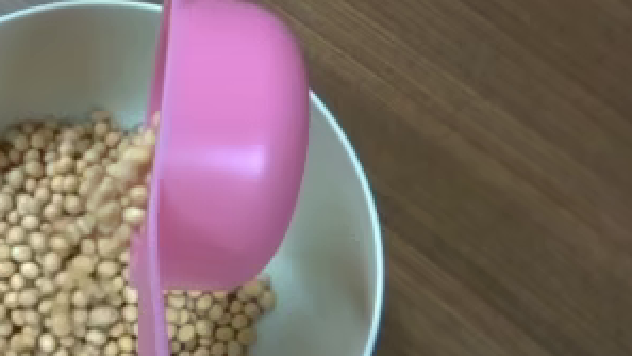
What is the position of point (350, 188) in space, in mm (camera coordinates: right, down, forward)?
(10, 4, 228)

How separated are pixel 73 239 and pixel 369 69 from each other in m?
0.19

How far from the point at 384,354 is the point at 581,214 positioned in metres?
0.13

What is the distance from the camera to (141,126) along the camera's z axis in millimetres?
265

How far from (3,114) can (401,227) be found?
0.620ft

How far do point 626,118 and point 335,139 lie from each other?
0.23 metres

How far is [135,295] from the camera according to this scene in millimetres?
232

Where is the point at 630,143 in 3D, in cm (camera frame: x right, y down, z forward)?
(15.7, -1.6, 39.1)

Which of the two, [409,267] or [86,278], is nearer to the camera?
[86,278]

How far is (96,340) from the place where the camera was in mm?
228

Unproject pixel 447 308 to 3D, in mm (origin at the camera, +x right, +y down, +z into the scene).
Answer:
(59, 60, 331)

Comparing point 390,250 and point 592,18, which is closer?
point 390,250

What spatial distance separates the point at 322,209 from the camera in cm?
24.0

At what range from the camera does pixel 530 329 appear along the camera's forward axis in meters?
0.34

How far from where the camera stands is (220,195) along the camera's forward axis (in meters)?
0.13

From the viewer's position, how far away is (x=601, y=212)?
371 millimetres

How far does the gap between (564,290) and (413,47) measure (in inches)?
5.54

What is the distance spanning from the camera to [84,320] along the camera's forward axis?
0.23m

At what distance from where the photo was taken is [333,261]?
0.24 metres

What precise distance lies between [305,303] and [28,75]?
12.8 cm

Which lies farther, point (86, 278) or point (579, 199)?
point (579, 199)

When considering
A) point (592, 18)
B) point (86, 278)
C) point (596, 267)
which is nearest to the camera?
point (86, 278)

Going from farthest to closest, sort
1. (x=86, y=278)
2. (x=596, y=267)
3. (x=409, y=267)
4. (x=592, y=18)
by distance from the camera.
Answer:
(x=592, y=18) → (x=596, y=267) → (x=409, y=267) → (x=86, y=278)
